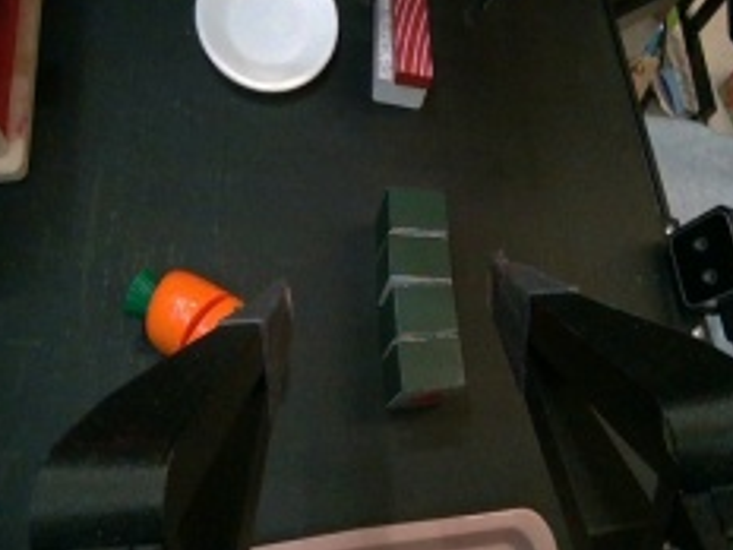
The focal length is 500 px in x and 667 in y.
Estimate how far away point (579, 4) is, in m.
0.43
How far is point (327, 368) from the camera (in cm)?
28.7
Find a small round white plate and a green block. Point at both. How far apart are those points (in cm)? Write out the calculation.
Small round white plate: pixel (266, 20), depth ≈ 35.0 cm
Green block: pixel (415, 374), depth ≈ 25.6 cm
Offset in the image plane ≈ 19.3 cm
Depth offset = 35.0 − 25.6 = 9.4 cm
Total distance = √(offset in the image plane² + depth offset²) = √(19.3² + 9.4²) = 21.5 cm
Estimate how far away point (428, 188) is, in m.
0.34
